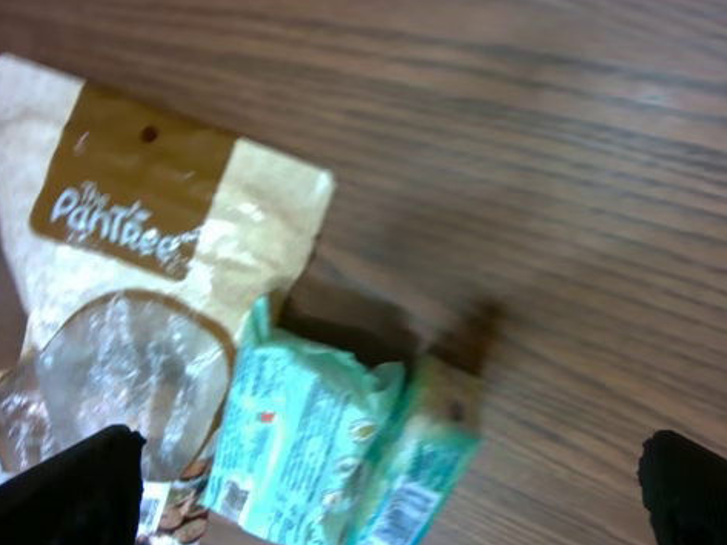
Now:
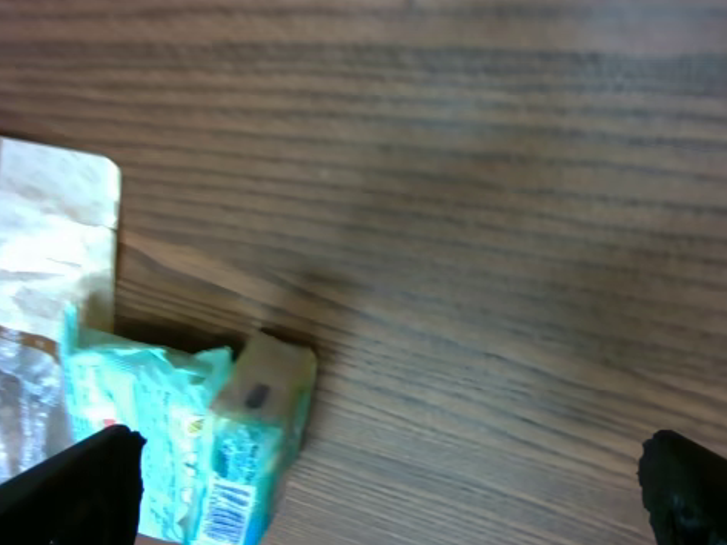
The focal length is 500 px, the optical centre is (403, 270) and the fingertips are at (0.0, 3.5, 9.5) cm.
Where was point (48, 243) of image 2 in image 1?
[256, 239]
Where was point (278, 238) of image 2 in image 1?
[470, 271]
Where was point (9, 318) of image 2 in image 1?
[198, 301]
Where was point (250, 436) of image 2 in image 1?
[456, 446]
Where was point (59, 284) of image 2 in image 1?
[252, 278]
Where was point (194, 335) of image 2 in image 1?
[367, 346]
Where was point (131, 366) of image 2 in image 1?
[316, 365]
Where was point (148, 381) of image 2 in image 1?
[330, 382]
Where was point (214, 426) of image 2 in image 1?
[422, 431]
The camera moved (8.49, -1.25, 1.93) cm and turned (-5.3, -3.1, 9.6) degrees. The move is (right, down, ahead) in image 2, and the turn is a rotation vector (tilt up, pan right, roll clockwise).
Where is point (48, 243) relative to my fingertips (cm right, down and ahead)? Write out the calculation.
Same point in image 1: (256, 239)
Lens distortion: small
With the camera's turn undone = (256, 239) rotated by (5.3, 3.1, -9.6) degrees = (277, 216)
Shift in x = 277 − 48 = 229 px
Pixels from centre = 277 − 403 = -126 px
Depth = (focal length × move right − pixels from centre × move ahead) ÷ shift = (500 × 8.49 − (-126) × 1.93) ÷ 229 = (4245 − (-243.18)) ÷ 229 = 4488.18 ÷ 229 = 19.6 cm
Right of the camera ≈ -14.1 cm
Down from the camera ≈ -1.1 cm
Offset = (right, down, depth) − fingertips = (-14.1, -1.1, 19.6) − (0.0, 3.5, 9.5) = (-14.1, -4.6, 10.1) cm
Is that point where the fingertips would close? no
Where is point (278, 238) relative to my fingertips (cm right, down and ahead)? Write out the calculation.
Same point in image 1: (470, 271)
Lens distortion: small
With the camera's turn undone = (470, 271) rotated by (5.3, 3.1, -9.6) degrees = (493, 211)
Shift in x = 493 − 278 = 215 px
Pixels from centre = 493 − 403 = 90 px
Depth = (focal length × move right − pixels from centre × move ahead) ÷ shift = (500 × 8.49 − 90 × 1.93) ÷ 215 = (4245 − 173.7) ÷ 215 = 4071.3 ÷ 215 = 18.9 cm
Right of the camera = (x − centre x) × depth ÷ focal length = (278 − 403) × 18.9 ÷ 500 = -4.7 cm
Down from the camera = (y − centre y) × depth ÷ focal length = (238 − 270) × 18.9 ÷ 500 = -1.2 cm
Offset = (right, down, depth) − fingertips = (-4.7, -1.2, 18.9) − (0.0, 3.5, 9.5) = (-4.7, -4.7, 9.4) cm
Is that point where the fingertips would close? no
